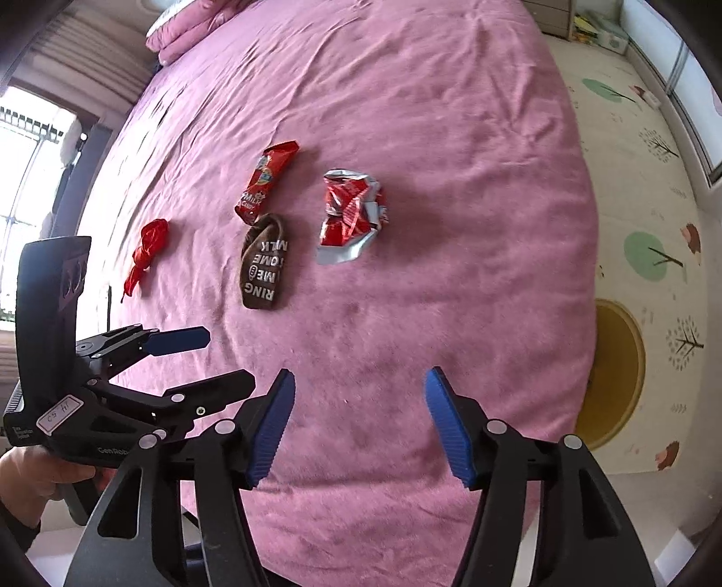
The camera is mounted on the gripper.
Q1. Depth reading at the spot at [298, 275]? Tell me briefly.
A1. 266 mm.

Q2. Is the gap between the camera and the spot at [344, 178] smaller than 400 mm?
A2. yes

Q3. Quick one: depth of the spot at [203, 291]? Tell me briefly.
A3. Around 316 mm.

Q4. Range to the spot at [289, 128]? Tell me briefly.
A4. The spot at [289, 128] sits about 305 mm away.

